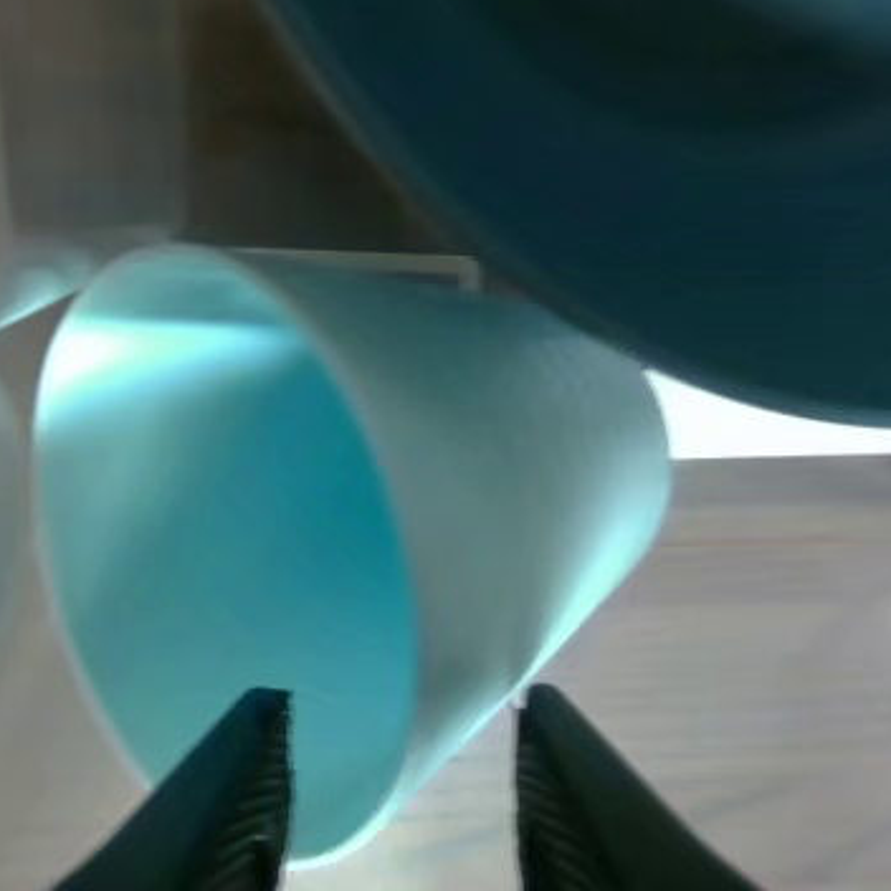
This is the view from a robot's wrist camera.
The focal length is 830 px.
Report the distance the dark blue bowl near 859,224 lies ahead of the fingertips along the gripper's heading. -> 4.9 cm.
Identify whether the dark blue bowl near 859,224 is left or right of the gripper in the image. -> Right.
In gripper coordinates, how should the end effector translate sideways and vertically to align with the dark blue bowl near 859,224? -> 7.0 cm right, then 4.8 cm up.
